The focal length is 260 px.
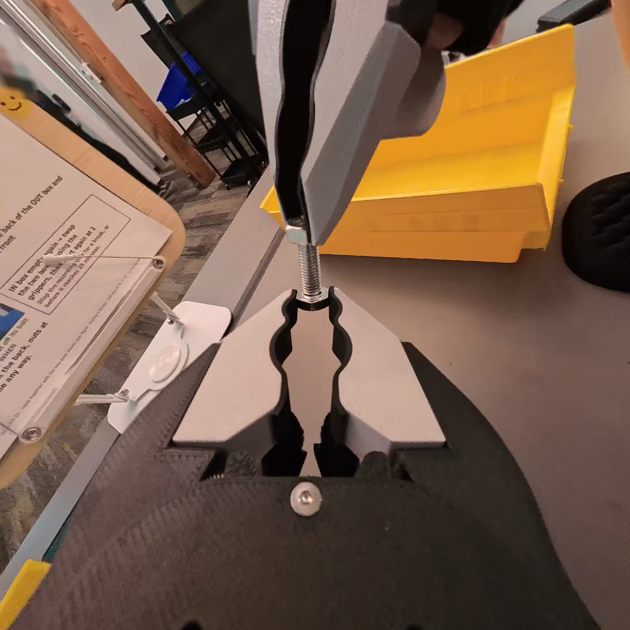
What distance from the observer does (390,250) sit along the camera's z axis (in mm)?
317

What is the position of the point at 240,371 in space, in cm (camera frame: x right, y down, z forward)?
(-2.3, 1.8, 8.3)

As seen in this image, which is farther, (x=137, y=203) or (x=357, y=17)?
(x=137, y=203)

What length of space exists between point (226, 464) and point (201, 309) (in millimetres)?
436

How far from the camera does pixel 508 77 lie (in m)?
0.287

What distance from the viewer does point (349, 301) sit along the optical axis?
0.119 m

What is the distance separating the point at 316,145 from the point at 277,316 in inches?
2.45

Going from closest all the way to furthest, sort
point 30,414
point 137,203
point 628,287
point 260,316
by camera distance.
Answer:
point 260,316 < point 628,287 < point 30,414 < point 137,203

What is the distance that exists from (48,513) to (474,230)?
2.125 ft

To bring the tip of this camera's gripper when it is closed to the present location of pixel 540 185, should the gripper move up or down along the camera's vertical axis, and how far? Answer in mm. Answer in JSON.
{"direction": "up", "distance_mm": 74}

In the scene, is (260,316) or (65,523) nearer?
(260,316)

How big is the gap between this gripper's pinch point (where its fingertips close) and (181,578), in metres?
0.126

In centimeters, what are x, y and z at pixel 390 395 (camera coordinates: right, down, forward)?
(2.1, 2.3, 7.5)

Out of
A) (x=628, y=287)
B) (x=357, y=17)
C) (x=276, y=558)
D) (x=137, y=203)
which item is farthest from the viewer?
(x=137, y=203)

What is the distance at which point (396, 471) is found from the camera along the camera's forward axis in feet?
0.206

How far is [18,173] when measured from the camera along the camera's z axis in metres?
0.245

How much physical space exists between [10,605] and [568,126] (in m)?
0.627

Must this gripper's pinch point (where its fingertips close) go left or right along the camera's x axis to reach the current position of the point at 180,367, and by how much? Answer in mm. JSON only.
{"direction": "left", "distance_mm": 201}

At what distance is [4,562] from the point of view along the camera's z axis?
4.602 feet

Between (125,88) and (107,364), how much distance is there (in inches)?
85.74

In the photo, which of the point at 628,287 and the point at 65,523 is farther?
the point at 65,523

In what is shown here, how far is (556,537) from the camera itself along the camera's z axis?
0.166 metres

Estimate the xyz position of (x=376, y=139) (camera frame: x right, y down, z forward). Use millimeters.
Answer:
(19, -55, 83)

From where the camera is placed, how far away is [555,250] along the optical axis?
0.829 ft

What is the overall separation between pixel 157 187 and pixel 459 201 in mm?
4519

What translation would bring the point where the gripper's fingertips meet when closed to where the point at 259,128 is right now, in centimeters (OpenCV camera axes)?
(-16.2, -53.1, 62.1)

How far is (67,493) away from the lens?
14.91 inches
